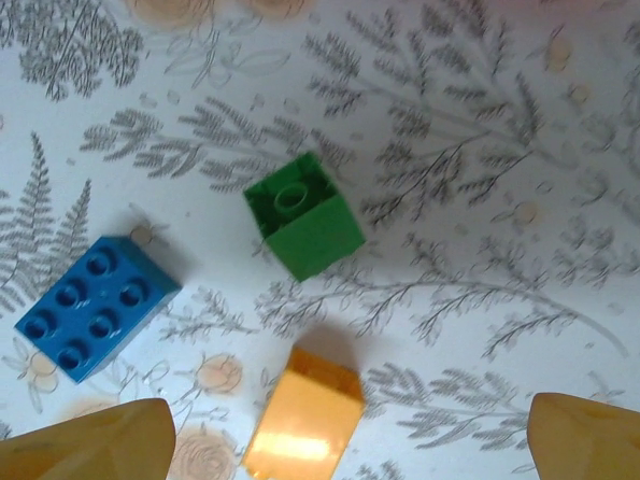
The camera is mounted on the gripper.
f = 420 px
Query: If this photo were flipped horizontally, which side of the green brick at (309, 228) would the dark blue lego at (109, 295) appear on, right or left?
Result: Right
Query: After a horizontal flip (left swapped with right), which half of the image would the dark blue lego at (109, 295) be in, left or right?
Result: Right
